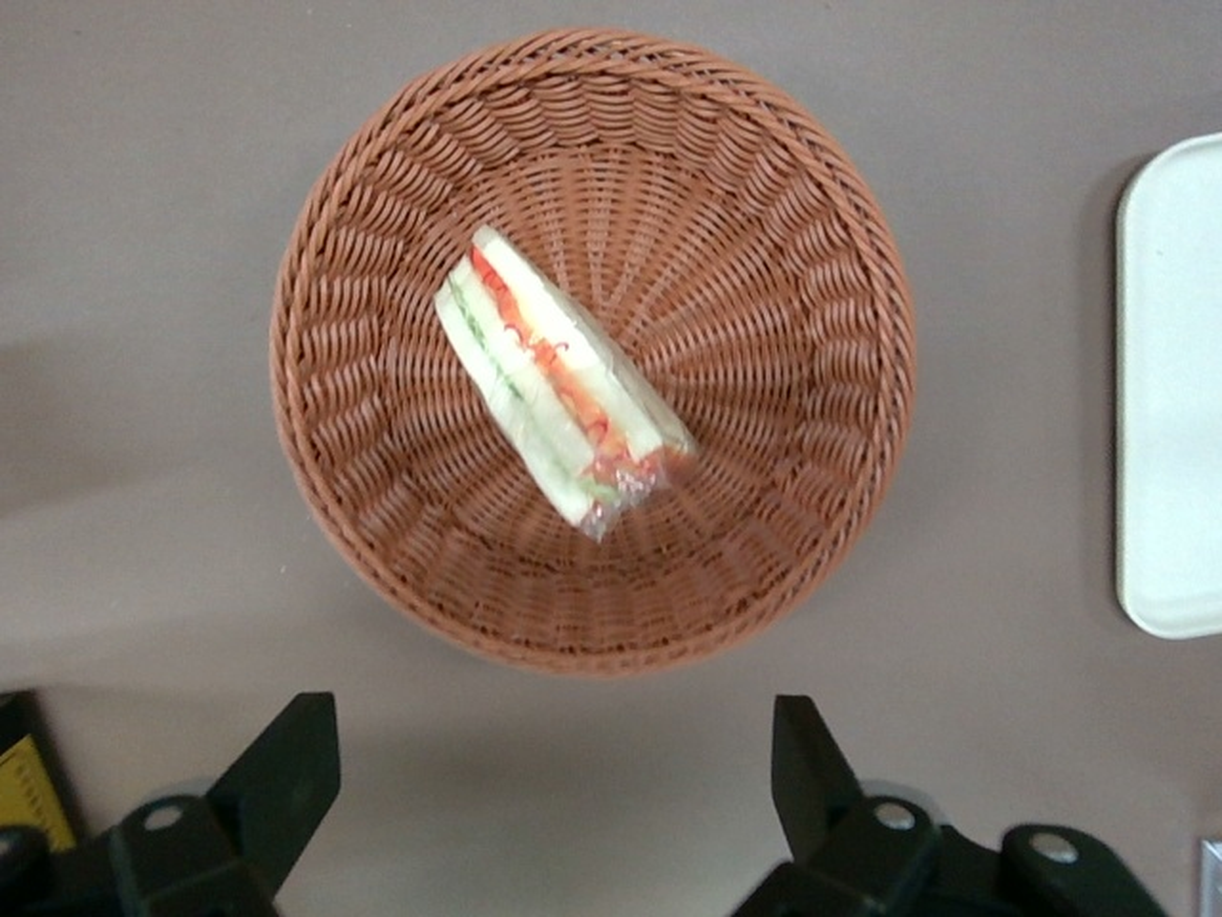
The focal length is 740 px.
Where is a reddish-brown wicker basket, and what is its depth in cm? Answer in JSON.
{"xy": [365, 480], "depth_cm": 37.0}
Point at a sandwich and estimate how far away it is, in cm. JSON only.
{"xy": [558, 383], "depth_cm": 28.9}
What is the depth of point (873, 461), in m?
0.339
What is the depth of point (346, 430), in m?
0.364
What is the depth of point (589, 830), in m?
0.465
